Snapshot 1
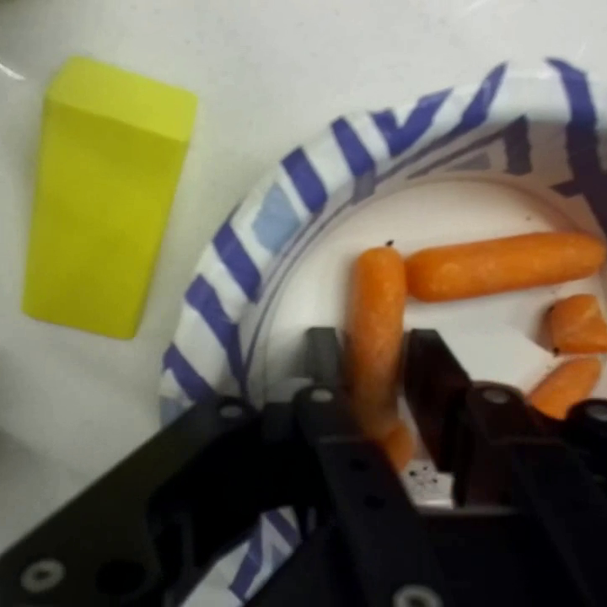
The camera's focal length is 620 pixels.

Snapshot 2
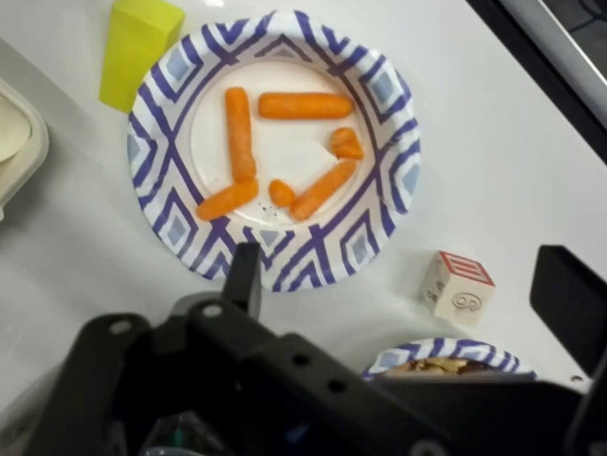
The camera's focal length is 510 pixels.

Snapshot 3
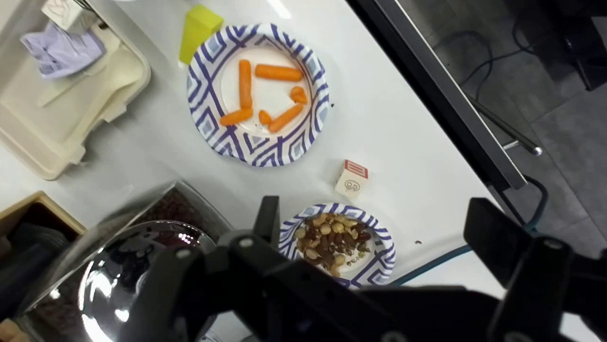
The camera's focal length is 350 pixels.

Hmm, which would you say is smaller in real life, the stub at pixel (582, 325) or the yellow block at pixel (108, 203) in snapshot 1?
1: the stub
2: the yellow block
1
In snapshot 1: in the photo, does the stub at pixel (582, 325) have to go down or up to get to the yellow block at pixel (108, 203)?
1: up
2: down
1
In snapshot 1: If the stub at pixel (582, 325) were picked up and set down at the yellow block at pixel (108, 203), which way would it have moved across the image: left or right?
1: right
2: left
2
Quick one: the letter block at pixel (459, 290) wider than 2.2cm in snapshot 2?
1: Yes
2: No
1
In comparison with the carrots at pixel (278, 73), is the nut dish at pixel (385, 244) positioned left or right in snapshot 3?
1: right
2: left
1
